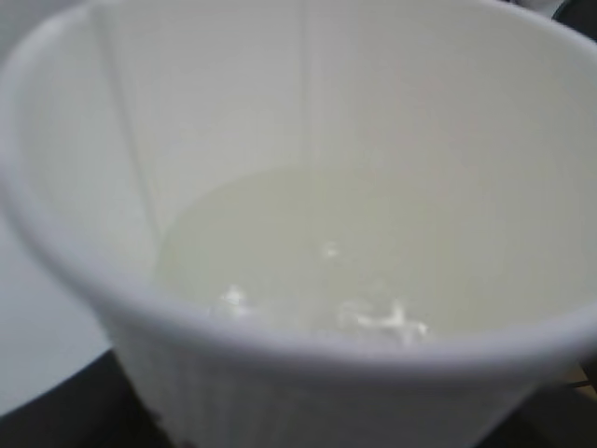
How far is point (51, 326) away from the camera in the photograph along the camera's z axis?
284 millimetres

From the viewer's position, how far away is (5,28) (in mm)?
533

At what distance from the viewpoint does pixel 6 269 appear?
0.322m

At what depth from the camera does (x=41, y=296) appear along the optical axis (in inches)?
11.90

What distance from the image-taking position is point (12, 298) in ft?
0.987

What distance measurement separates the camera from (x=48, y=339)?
0.276 meters

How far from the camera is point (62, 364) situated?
26.3 cm

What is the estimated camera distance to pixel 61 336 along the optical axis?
27.8 centimetres

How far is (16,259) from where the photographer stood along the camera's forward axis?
33.0 cm
